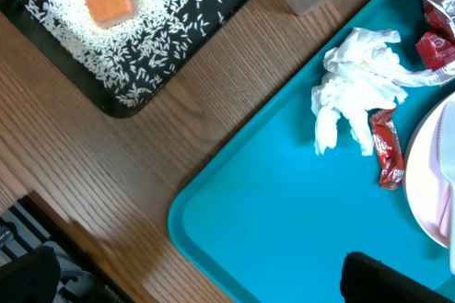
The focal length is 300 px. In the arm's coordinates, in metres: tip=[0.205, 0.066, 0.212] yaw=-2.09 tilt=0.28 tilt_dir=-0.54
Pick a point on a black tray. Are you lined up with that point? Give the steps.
Black tray: at (106, 101)
Spot straight below the gripper: (198, 153)
Offset right in the picture ~ -0.093 m
Offset up in the picture ~ 0.053 m
Picture right, in the arm's axes = (cos(yaw), sin(yaw)) = (cos(-2.09), sin(-2.09)) = (-0.496, -0.868)
Picture up, in the arm's axes = (-sin(yaw), cos(yaw)) = (0.868, -0.496)
Move = offset right * picture right + offset up * picture up = -0.093 * (-0.496, -0.868) + 0.053 * (0.868, -0.496) = (0.092, 0.054) m
Target = tip + move = (0.205, 0.066) + (0.092, 0.054) = (0.297, 0.120) m
Length of the move = sqrt(0.092**2 + 0.054**2) = 0.107 m
Lined up (within 0.02 m)? 0.107 >= 0.02, so no
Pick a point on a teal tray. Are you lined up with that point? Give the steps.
Teal tray: at (283, 207)
Spot straight below the gripper: (198, 153)
Offset right in the picture ~ 0.091 m
Offset up in the picture ~ -0.058 m
Picture right, in the arm's axes = (cos(yaw), sin(yaw)) = (cos(-2.09), sin(-2.09)) = (-0.496, -0.868)
Picture up, in the arm's axes = (-sin(yaw), cos(yaw)) = (0.868, -0.496)
Move = offset right * picture right + offset up * picture up = 0.091 * (-0.496, -0.868) + (-0.058) * (0.868, -0.496) = (-0.095, -0.050) m
Target = tip + move = (0.205, 0.066) + (-0.095, -0.050) = (0.110, 0.016) m
Length of the move = sqrt((-0.095)**2 + (-0.050)**2) = 0.107 m
Lined up (within 0.02 m)? 0.107 >= 0.02, so no
